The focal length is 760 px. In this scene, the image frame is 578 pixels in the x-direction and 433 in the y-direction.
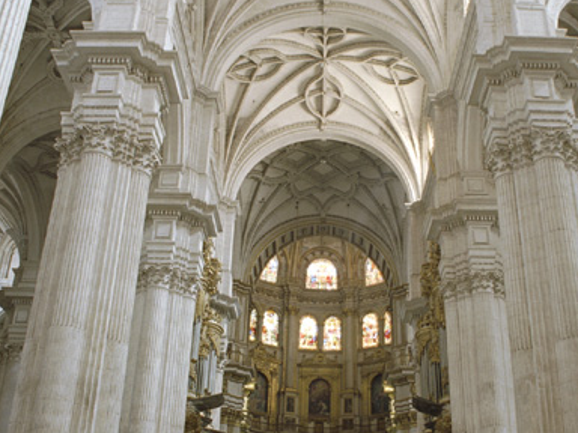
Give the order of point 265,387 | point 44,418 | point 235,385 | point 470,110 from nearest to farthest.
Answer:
point 44,418 → point 470,110 → point 235,385 → point 265,387

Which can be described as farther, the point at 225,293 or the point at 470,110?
the point at 225,293

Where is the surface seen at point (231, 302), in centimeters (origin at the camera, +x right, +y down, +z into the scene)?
(-185, 280, 2473)

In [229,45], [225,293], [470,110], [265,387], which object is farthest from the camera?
[265,387]

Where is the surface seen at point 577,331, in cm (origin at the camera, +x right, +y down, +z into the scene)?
(405, 162, 1037)

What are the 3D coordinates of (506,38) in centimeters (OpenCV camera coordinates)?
(358, -294, 1240)

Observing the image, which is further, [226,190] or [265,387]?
[265,387]

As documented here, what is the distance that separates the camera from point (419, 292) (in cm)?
2431

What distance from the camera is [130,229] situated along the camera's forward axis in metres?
12.6

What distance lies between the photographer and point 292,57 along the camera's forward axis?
25477mm

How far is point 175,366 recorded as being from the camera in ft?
55.3

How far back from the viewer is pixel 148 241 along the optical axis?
17.1 metres

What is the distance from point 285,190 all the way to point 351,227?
3.95 meters

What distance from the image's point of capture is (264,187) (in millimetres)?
34755

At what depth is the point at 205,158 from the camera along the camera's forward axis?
1945 centimetres

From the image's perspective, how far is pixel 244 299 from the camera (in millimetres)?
36073

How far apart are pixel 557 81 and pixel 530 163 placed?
1652 mm

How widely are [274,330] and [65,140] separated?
26.6 meters

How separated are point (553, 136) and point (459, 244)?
5.64 m

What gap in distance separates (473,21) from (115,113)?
7.79 metres

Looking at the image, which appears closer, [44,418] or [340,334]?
[44,418]

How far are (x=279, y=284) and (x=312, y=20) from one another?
18.7 m

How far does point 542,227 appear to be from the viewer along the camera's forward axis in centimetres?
1142
